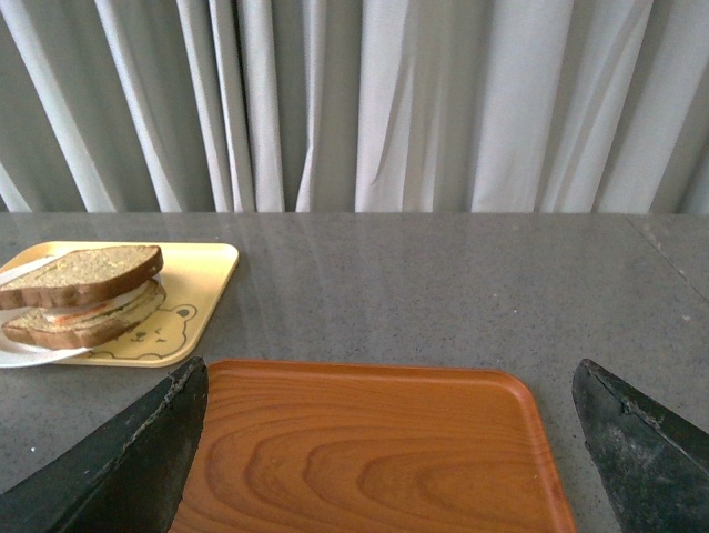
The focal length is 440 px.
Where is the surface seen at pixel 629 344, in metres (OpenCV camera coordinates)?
(0.278, 0.079, 0.442)

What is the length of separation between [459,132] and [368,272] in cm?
25.9

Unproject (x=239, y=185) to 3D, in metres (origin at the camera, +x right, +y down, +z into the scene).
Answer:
(-0.180, -0.125, 0.689)

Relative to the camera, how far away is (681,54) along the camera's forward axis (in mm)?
549

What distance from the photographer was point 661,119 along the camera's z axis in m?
0.594

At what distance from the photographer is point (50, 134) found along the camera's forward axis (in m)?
0.685

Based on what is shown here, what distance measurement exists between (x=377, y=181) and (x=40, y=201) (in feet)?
1.889

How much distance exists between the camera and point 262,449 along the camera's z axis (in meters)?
0.349

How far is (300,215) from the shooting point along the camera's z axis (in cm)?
69.5

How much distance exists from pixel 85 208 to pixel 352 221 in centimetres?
46.3

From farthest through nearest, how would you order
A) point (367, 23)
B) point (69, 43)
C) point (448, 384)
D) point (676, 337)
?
point (69, 43)
point (367, 23)
point (676, 337)
point (448, 384)

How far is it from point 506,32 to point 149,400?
607 millimetres

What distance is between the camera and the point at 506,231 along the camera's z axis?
63.9 cm

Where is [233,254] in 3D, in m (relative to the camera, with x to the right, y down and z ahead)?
(-0.161, -0.015, 0.588)

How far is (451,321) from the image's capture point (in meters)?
0.478

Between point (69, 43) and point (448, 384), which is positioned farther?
point (69, 43)

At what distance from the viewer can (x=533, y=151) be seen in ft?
2.024

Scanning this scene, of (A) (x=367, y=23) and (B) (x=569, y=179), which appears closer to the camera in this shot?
(A) (x=367, y=23)

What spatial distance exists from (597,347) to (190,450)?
1.472ft

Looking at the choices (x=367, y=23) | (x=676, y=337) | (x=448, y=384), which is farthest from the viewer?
(x=367, y=23)

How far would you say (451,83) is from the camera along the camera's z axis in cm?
60.1

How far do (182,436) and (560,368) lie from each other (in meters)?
0.409

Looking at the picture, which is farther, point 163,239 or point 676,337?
point 163,239
